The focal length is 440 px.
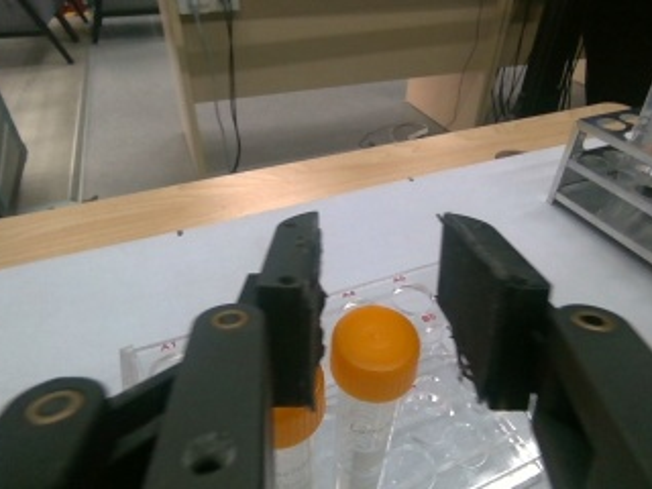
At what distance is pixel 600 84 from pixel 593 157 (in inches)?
49.22

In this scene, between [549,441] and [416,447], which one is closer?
[549,441]

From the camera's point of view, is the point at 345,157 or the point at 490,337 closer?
the point at 490,337

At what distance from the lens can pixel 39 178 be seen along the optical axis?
67.68 inches

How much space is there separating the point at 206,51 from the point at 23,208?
2.824 feet

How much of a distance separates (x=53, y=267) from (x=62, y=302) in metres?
0.037

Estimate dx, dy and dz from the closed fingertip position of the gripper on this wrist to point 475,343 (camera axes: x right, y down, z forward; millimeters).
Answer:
(17, 18, -24)

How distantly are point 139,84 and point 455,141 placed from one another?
253.9cm

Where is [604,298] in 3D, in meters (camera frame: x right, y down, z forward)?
(0.179, 0.035, 0.279)

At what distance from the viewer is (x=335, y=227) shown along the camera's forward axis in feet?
1.104

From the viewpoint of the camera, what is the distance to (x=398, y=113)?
2.251 metres

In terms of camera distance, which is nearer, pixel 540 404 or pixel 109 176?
pixel 540 404

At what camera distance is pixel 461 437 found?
0.200 meters

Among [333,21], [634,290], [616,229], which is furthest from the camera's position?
[333,21]

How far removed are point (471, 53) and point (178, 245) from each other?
5.373ft

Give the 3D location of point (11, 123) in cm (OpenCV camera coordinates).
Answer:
(-113.9, -43.9, 161.5)

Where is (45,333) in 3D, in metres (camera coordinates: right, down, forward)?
(-0.160, 0.051, 0.255)

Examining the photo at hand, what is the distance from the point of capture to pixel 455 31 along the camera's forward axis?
1.570 meters

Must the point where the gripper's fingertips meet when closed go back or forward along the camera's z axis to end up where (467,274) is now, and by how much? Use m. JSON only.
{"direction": "back", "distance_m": 0.019}

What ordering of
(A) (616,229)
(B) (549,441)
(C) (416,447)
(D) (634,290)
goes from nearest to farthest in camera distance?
(B) (549,441), (C) (416,447), (D) (634,290), (A) (616,229)

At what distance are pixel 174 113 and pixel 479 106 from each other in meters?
1.468

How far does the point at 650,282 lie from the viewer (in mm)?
291

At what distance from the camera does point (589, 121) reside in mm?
318

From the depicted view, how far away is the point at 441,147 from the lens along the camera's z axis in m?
0.487

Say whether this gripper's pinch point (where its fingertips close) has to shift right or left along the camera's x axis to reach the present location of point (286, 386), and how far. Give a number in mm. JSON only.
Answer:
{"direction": "left", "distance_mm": 20}

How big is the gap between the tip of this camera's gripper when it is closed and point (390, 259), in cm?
20.1

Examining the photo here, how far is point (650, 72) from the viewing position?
3.785ft
